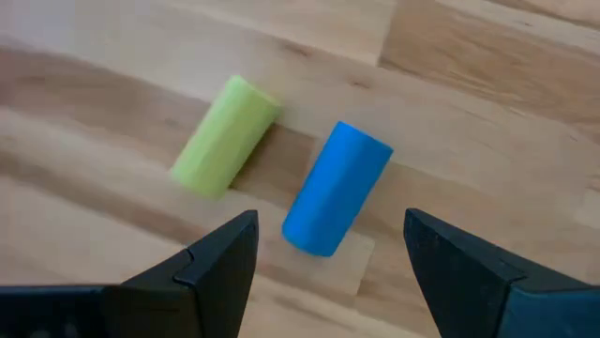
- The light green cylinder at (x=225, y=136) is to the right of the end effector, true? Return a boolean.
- False
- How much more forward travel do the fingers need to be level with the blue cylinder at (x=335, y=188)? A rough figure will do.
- It's 0.04 m.
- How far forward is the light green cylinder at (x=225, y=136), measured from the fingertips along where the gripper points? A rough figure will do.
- I'd say 0.05 m.
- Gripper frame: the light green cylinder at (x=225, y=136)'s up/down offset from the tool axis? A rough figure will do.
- Shift 0.02 m up to line up.
